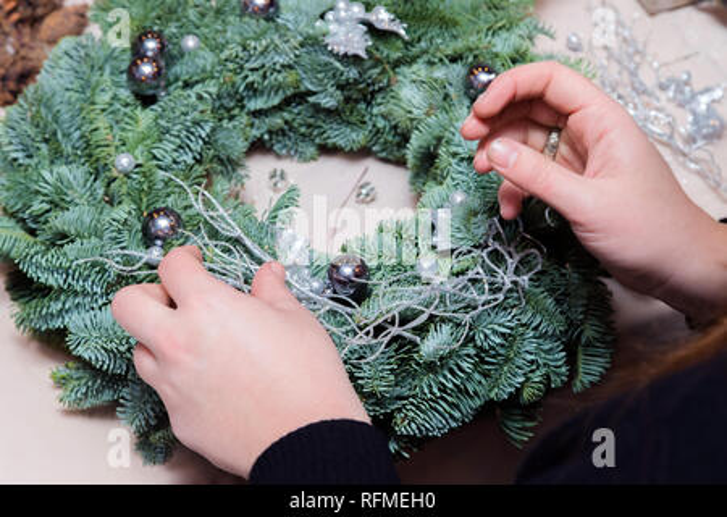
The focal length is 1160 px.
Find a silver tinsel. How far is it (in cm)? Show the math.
Location: (388, 293)
Opposite edges: (78, 260), (521, 293)
Size in pixels = sqrt((521 - 78)^2 + (293 - 260)^2) = 444 px
Real size: about 24.0 cm
Depth = focal length * real size / size in pixels = 1160 * 24.0 / 444 = 62.7 cm
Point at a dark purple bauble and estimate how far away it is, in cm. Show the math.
Location: (349, 277)
Opposite edges: (340, 257), (359, 302)
Size in pixels = sqrt((359 - 340)^2 + (302 - 257)^2) = 49 px
Real size: about 2.7 cm
Depth = focal length * real size / size in pixels = 1160 * 2.7 / 49 = 63.9 cm
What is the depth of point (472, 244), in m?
0.640
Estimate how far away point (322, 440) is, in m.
0.528
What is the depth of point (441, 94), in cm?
69.0
